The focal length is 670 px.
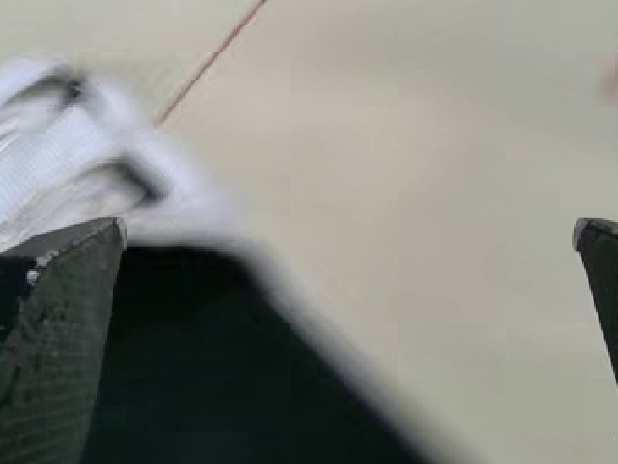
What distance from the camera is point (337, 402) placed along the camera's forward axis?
0.177m

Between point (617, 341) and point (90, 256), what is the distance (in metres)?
0.074

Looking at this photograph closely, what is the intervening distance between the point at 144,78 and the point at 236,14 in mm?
51

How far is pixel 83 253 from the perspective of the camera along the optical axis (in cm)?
8.5

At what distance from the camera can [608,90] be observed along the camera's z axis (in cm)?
21.7

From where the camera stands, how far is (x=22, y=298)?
0.068 m

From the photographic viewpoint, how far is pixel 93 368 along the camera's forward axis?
88 millimetres

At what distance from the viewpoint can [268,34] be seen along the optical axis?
0.916 ft

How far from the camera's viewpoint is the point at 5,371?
0.207 feet

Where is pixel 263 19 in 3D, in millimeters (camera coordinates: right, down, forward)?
(-20, -93, 285)

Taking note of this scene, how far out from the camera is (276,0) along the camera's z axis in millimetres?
289

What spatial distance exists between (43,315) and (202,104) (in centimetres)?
20.2

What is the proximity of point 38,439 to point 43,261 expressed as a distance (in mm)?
19

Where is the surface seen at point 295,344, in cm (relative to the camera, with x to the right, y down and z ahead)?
(-0.4, 3.1, 18.9)

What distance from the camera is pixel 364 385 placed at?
17.7 cm

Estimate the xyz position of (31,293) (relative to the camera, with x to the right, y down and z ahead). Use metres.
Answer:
(-0.029, 0.006, 0.069)
